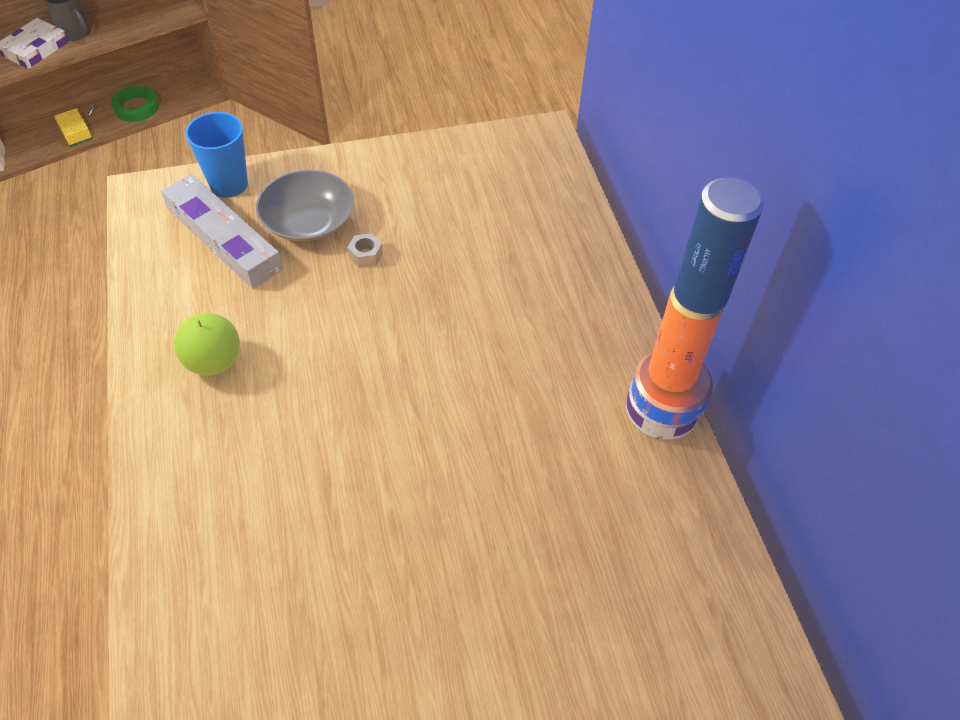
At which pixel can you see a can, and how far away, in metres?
[681,346], 0.909 metres

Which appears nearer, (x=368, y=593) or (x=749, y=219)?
(x=749, y=219)

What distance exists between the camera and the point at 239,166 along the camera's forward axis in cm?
120.2

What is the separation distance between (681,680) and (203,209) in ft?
2.65

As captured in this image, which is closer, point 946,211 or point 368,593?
point 946,211

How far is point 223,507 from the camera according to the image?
96.5 cm

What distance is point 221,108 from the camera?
2.33 metres

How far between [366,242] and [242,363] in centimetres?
23.1

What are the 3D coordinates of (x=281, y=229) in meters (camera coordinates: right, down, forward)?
(-0.262, -0.172, 1.193)

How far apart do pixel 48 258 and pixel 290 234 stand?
1100mm

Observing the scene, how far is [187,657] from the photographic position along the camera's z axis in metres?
0.87

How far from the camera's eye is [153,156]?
7.296 ft

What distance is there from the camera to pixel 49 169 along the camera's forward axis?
219.0 centimetres

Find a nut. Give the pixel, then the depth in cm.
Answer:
[365,244], 117.9 cm

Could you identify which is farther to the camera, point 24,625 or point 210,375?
point 24,625

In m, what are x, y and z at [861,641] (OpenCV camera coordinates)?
(0.355, 0.262, 0.842)

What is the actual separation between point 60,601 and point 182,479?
763mm

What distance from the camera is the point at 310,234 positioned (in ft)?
3.92

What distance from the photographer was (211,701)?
2.783 feet
